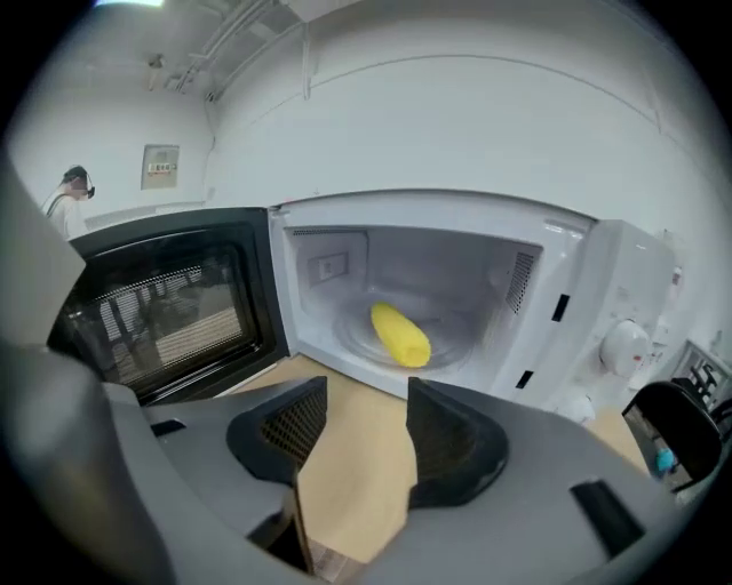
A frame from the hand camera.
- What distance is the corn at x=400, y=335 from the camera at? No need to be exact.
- I'd say 0.20 metres.
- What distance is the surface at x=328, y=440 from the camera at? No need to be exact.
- I'd say 0.16 metres.
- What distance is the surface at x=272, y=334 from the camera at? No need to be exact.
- I'd say 0.24 metres.
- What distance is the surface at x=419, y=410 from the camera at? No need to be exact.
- I'd say 0.08 metres.
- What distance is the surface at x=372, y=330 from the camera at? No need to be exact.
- I'd say 0.29 metres.
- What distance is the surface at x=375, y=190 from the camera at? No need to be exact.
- I'd say 0.14 metres.
